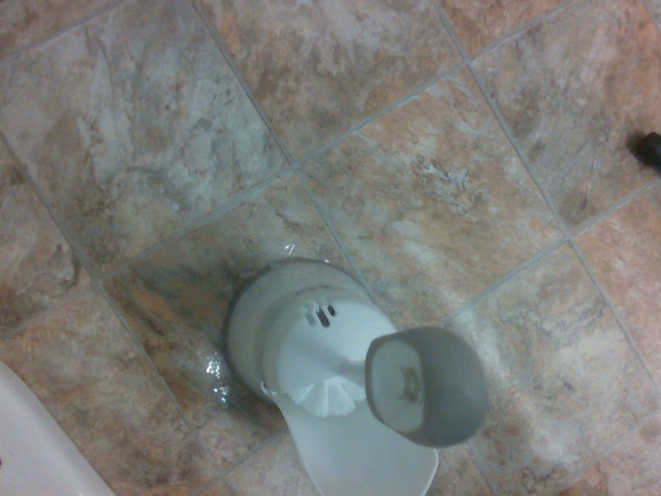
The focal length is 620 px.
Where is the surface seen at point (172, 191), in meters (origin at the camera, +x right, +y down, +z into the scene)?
(-0.139, -0.044, 0.550)

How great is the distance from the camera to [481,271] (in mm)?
597

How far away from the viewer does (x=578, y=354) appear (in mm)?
613

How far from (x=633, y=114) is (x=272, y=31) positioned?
365mm

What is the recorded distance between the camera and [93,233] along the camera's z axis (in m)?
0.537

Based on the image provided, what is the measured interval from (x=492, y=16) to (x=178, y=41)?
0.295m

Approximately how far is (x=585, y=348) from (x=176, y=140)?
17.06 inches

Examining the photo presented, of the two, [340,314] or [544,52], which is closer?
[340,314]

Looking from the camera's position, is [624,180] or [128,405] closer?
[128,405]

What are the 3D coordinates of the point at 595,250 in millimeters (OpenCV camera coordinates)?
(258, 8, 618)

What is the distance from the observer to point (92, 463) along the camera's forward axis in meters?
0.536

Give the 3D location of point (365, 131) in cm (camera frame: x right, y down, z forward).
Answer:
(3.0, -10.2, 57.9)

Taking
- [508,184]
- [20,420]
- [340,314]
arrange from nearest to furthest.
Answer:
1. [340,314]
2. [20,420]
3. [508,184]

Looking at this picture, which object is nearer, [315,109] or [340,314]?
[340,314]

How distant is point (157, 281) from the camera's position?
0.546 metres

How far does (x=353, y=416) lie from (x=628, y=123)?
40.8 cm

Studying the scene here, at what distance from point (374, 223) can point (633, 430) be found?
33.0 cm

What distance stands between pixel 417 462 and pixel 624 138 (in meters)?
0.395

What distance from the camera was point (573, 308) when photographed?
61.3cm

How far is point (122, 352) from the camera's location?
541 mm

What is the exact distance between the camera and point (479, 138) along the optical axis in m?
0.600

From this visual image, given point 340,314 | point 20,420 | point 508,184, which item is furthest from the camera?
point 508,184

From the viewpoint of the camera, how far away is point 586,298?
2.020ft
